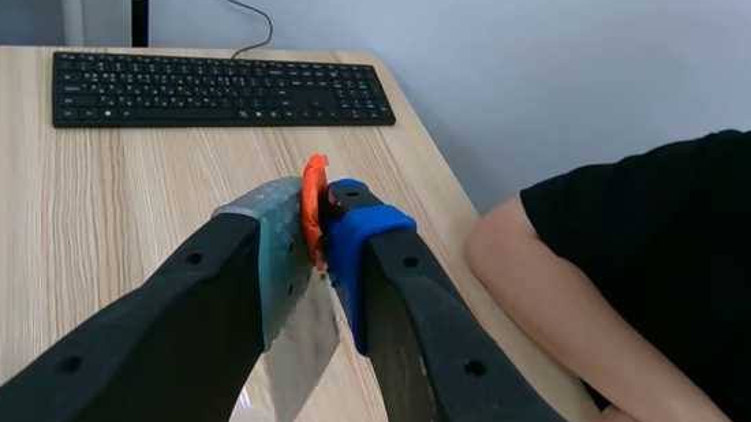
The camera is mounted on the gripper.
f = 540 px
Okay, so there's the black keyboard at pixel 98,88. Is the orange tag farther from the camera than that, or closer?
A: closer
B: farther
A
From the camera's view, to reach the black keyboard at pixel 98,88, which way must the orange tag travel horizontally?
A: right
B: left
B
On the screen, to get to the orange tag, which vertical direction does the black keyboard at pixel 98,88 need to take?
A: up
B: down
B
